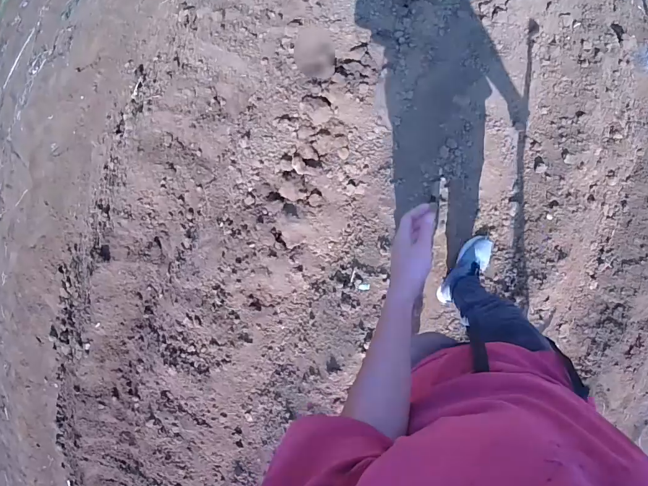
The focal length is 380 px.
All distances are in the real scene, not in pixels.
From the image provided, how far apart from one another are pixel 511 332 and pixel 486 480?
1.684 feet

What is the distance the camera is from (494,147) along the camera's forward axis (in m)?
1.25

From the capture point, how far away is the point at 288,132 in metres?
1.29

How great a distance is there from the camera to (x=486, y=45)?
3.793 ft

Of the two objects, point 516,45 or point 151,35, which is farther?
point 151,35

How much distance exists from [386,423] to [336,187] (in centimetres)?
99.3

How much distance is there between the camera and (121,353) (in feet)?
4.79

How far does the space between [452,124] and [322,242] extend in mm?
602

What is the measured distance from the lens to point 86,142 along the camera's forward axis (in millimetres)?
1510

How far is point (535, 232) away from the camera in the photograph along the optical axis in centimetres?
122.2

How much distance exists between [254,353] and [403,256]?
38.95 inches

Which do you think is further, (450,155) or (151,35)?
(151,35)

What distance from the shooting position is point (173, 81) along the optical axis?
1.29m

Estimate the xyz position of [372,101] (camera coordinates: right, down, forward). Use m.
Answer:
(0.151, -0.498, 1.274)

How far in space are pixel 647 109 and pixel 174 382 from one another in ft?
7.45

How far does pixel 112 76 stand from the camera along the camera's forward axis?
4.697 feet

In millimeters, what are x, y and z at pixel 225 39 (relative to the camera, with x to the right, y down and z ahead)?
(-419, -770, 1281)

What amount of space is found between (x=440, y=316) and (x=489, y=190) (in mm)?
488

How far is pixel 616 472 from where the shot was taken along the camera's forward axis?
0.536 feet

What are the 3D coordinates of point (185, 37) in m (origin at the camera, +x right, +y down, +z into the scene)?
(-0.599, -0.808, 1.288)
